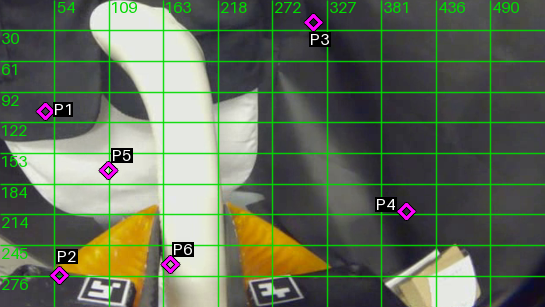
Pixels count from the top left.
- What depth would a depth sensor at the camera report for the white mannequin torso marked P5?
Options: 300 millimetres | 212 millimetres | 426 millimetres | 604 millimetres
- 300 millimetres
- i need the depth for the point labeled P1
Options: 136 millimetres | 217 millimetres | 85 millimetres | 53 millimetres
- 217 millimetres
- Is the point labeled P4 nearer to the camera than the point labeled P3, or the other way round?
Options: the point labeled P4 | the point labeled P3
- the point labeled P3
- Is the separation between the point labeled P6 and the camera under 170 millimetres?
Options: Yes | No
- Yes
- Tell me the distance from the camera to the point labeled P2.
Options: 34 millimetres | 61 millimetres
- 61 millimetres
